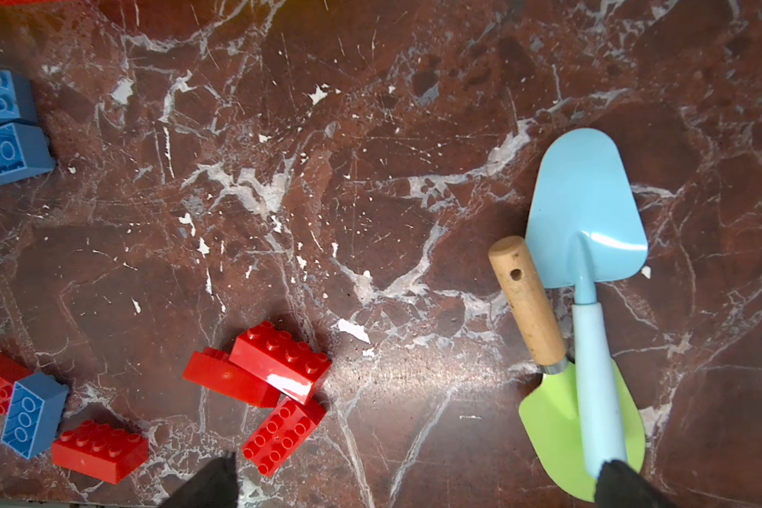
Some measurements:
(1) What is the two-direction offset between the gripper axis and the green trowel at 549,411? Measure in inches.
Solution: 4 in to the right and 4 in down
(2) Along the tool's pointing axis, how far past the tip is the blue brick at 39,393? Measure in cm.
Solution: Approx. 18 cm
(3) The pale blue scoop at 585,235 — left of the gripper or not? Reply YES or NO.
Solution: NO
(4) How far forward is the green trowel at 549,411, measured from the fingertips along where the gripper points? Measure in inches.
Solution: Approx. 5 in
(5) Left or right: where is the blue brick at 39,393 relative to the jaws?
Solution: Left
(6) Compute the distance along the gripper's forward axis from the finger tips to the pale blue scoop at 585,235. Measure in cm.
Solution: Approx. 15 cm
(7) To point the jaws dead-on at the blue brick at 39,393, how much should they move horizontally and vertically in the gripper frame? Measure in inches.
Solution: 12 in to the left and 6 in down
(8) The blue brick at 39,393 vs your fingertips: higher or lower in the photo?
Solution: Higher
